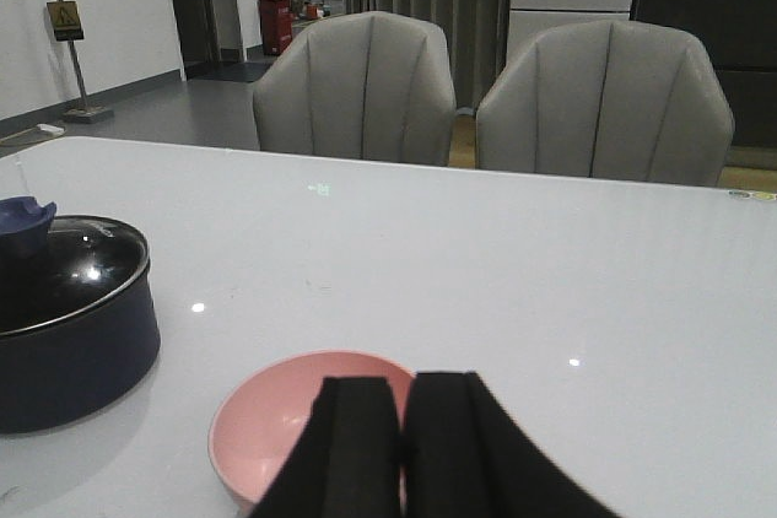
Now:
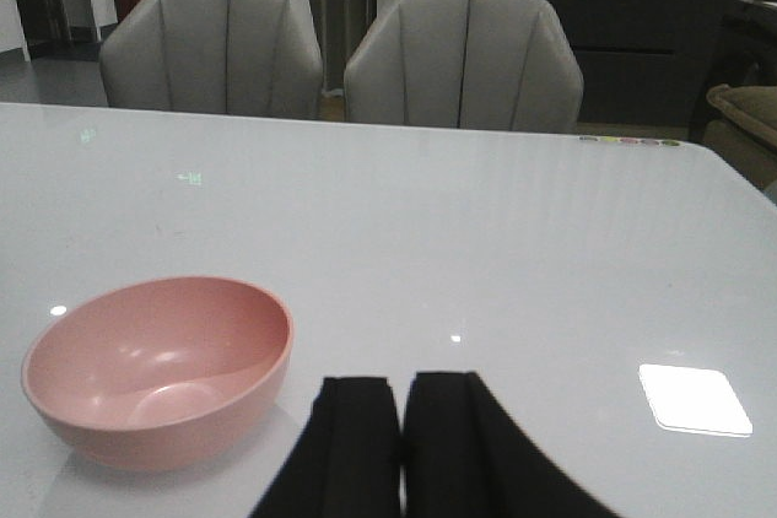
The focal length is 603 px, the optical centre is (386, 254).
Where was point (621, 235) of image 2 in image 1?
[772, 317]
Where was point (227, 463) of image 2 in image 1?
out of view
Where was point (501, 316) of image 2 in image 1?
[636, 405]
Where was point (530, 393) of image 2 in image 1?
[666, 499]
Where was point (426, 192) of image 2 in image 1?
[558, 254]
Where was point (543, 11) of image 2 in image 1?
[690, 48]
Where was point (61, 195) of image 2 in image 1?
[225, 244]
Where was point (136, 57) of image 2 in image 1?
[285, 96]
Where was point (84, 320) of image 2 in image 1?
[253, 390]
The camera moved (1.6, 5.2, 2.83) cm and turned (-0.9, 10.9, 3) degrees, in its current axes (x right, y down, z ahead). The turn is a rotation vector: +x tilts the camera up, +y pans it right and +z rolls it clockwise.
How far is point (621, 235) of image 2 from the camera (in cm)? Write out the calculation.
Match in image 1: (772, 317)
Lens distortion: small
Without the rotation = (772, 317) rotated by (0.9, -10.9, -3) degrees = (628, 286)
Parallax in y = 286 − 235 = 51 px
Pixels from centre = 286 − 254 = 32 px
Depth = (focal length × move down − pixels from centre × move ahead) / parallax = (603 × 5.2 − 32 × 2.83) / 51 = (3135.6 − 90.56) / 51 = 3045.04 / 51 = 59.7 cm
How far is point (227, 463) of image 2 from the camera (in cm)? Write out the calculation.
Match in image 1: out of view, so can't triangulate
Depth by eye ≈ 32.6 cm
